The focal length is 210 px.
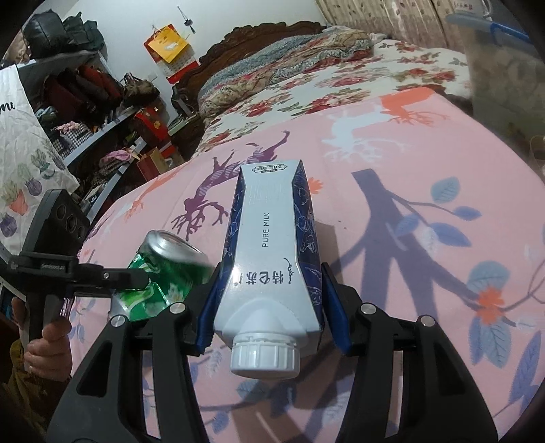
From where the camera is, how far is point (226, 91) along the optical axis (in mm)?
1177

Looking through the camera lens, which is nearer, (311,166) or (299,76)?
(311,166)

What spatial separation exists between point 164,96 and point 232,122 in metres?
1.634

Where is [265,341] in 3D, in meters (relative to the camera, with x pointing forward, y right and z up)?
(0.067, -0.003, -0.044)

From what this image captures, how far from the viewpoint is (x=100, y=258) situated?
355 mm

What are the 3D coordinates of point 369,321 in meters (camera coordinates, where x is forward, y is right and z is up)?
(0.068, 0.038, -0.040)

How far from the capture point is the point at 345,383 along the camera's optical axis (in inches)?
3.54

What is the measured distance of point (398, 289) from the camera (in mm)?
115

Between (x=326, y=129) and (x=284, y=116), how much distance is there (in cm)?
36.4

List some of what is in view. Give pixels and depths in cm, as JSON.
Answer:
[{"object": "pink bedspread", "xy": [409, 170], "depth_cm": 17.8}]

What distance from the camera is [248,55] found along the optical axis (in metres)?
1.652

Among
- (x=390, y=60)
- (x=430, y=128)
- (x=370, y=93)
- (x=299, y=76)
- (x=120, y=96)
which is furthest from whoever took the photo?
(x=120, y=96)

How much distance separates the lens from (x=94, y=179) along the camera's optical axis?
1.112 meters

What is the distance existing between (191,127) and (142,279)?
6.181 ft

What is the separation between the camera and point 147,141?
171.0cm

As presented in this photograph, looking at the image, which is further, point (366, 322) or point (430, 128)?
point (430, 128)

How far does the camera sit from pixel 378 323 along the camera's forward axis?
6.6cm

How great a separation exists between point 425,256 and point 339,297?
3.41 inches
